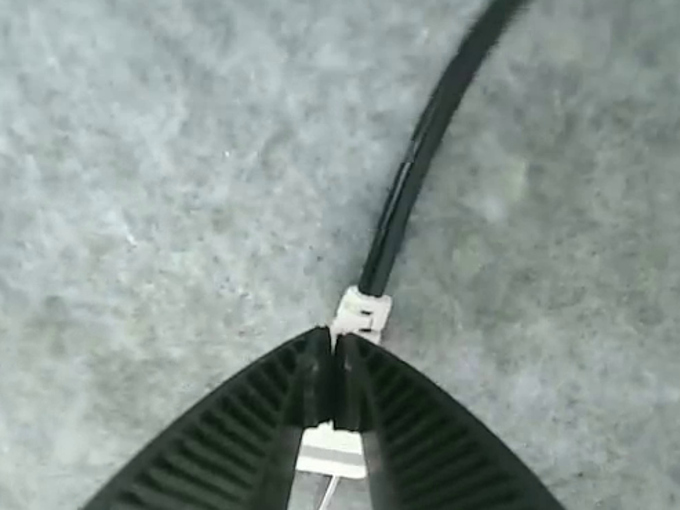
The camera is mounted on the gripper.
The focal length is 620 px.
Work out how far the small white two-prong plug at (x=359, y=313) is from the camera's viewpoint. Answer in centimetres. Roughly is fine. About 12 centimetres
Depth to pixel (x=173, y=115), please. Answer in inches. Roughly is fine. About 4 inches
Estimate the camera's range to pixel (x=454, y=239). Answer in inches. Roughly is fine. About 5 inches
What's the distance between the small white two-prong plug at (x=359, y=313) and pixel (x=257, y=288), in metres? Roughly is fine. About 0.02 metres
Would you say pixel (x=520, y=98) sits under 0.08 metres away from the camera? No
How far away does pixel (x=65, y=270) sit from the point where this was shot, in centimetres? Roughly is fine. About 13 centimetres
